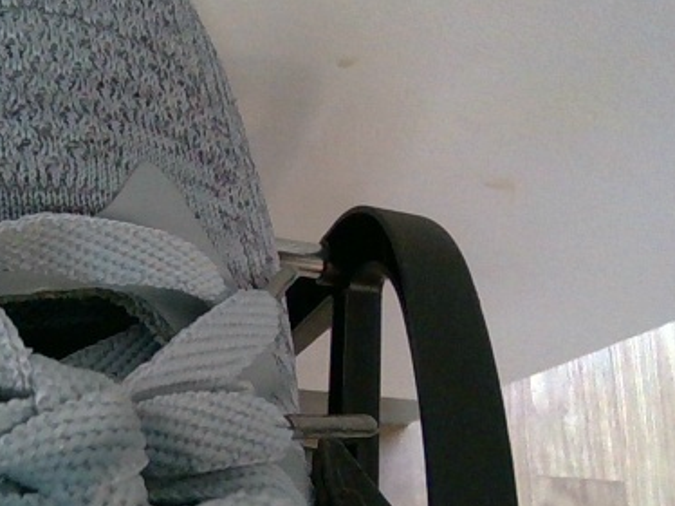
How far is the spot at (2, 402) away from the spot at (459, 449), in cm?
7.5 cm
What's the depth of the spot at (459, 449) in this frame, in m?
Estimated at 0.114 m.
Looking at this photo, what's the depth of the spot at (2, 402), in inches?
2.4 in.
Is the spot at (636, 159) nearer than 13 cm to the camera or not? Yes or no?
no
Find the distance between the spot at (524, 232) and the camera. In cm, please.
32.5 cm from the camera.
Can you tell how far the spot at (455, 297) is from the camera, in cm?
Maybe 13.7 cm.
